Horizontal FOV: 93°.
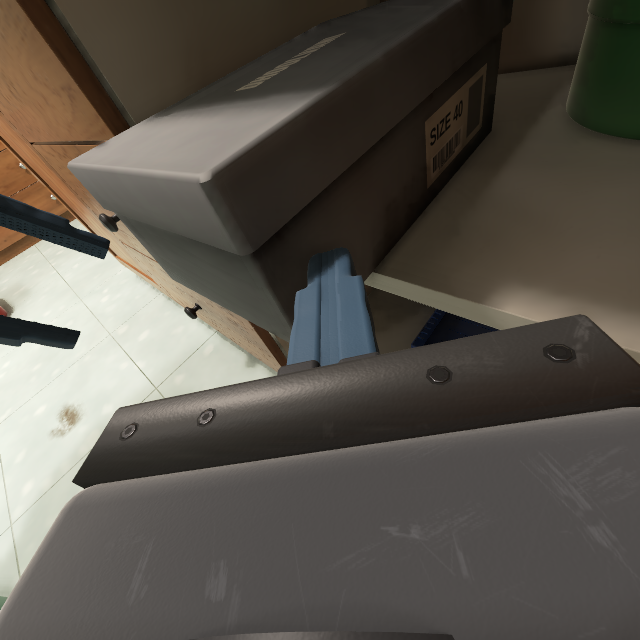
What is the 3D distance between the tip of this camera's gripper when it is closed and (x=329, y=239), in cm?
3.6

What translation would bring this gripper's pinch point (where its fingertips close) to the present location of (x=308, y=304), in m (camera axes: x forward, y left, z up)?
(-0.038, 0.011, -0.020)

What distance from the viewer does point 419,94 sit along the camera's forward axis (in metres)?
0.189

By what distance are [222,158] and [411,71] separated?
0.441 feet

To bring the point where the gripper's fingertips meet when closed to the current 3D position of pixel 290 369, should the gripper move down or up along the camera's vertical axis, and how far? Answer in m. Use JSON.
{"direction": "down", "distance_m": 0.040}

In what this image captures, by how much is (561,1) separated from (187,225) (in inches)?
19.16

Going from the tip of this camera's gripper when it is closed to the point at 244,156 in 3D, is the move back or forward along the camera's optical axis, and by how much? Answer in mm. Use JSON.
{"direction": "back", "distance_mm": 34}

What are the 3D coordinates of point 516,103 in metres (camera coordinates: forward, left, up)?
(0.339, -0.219, 0.242)

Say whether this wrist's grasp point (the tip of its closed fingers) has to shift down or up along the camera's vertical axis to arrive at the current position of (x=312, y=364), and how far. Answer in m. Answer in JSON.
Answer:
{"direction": "down", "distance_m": 0.038}

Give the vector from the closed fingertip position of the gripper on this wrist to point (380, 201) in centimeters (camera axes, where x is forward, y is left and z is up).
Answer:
(5.5, -3.4, 5.5)

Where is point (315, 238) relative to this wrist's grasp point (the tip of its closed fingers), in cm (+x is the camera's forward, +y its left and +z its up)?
(1.9, 0.9, 2.0)

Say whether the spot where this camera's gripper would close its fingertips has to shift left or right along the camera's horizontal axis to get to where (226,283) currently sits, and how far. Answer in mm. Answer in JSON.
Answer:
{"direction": "left", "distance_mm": 67}

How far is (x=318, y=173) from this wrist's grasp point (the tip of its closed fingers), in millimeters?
46

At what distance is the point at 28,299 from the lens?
4.827 feet

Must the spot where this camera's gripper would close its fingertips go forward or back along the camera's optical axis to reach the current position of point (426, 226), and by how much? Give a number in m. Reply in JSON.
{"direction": "forward", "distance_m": 0.095}

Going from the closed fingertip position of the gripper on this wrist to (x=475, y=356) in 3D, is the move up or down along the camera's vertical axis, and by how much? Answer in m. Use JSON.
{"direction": "down", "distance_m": 0.033}

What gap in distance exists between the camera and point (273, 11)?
1.099 ft

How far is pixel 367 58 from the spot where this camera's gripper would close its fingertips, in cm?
11.3

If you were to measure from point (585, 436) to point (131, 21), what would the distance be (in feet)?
1.294

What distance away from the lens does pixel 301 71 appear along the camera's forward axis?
190 mm
